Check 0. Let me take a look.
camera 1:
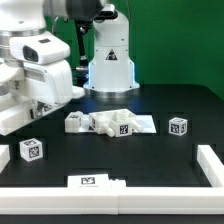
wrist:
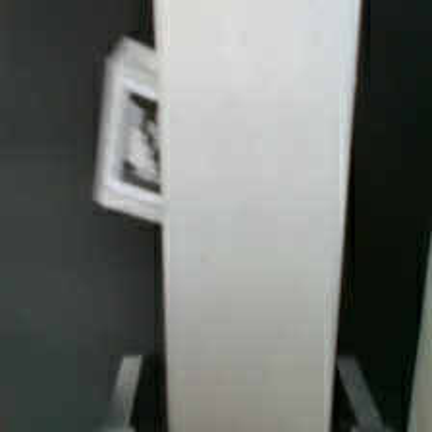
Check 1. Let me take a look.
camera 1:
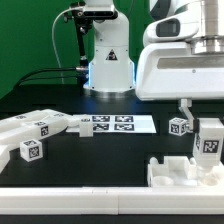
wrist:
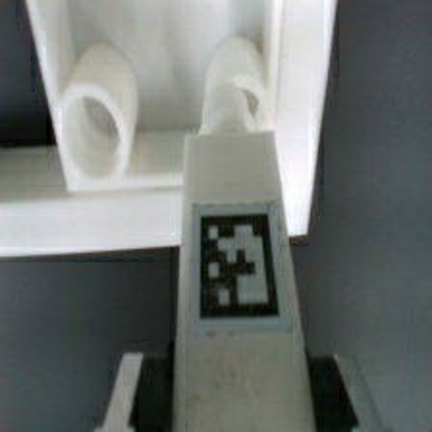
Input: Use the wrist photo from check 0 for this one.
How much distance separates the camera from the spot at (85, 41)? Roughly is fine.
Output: 12cm
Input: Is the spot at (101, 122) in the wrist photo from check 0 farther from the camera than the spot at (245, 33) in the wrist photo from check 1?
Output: No
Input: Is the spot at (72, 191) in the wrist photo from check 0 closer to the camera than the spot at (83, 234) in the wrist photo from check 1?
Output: Yes
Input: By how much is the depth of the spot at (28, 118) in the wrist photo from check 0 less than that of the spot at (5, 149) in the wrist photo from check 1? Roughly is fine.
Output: 5cm
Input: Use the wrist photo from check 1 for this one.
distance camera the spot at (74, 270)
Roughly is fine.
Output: 21cm
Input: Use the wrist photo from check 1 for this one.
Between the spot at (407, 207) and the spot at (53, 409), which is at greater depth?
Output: The spot at (53, 409)
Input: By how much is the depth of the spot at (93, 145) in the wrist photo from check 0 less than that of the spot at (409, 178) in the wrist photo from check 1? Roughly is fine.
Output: 6cm
